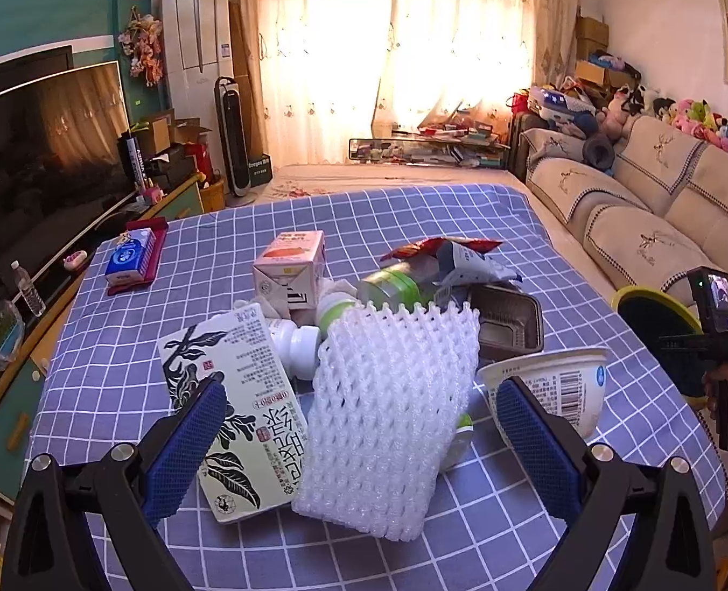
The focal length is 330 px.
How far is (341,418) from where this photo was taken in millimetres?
157

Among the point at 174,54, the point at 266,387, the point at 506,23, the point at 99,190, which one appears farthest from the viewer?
the point at 506,23

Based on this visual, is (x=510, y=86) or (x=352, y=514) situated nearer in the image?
(x=352, y=514)

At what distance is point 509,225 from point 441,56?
250.1 centimetres

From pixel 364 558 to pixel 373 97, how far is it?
283.0 centimetres

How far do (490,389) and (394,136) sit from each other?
2.616 m

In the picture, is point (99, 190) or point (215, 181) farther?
point (215, 181)

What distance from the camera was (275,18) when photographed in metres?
1.897

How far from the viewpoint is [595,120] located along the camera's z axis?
1.675 m

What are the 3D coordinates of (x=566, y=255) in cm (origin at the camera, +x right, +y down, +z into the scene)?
(95.2, -18.3, 134.6)

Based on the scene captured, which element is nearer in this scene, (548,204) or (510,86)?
(548,204)

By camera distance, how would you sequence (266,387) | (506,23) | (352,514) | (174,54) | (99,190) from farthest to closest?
(506,23) > (174,54) > (99,190) > (266,387) > (352,514)

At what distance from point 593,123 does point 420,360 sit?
2518 mm

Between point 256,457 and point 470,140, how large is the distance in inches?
103.83

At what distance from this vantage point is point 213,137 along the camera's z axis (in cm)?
202.3

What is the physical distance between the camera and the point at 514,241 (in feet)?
1.323

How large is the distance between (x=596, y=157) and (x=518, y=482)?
2.310 metres

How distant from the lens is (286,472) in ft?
0.511

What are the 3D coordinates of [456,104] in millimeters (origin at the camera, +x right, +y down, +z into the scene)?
(783, -1590, 2357)

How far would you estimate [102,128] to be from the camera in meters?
1.200

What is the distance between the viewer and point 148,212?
1399 mm

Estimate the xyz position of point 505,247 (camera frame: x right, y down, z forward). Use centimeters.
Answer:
(18.0, -6.0, 39.2)

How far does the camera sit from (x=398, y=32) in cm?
199.9
